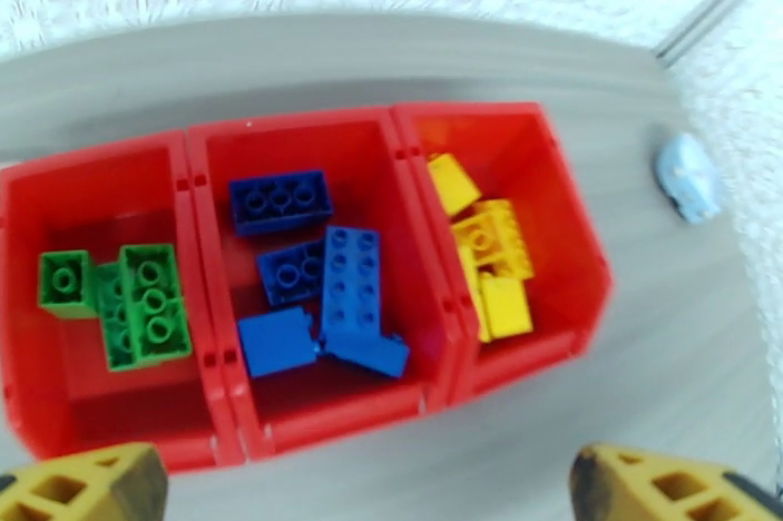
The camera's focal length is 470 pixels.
### Going sideways, which direction moves the gripper toward the green brick at x=66, y=294: right or left?
Left.

### Tell me the name of whichever is farther from the gripper's fingertips, the yellow brick at x=456, y=190 or the blue lego at x=276, y=341.
The yellow brick.

### Would the fingertips end up short of the blue brick at x=292, y=199 if the gripper moved forward exactly 11 centimetres? Answer yes or no.
Yes.

### What's the sideways direction that gets the gripper clear of the blue brick at x=292, y=199?
Right.

### Moving the green brick at x=66, y=294 toward the blue brick at x=292, y=199: up or down, as seen in the picture?
Up.

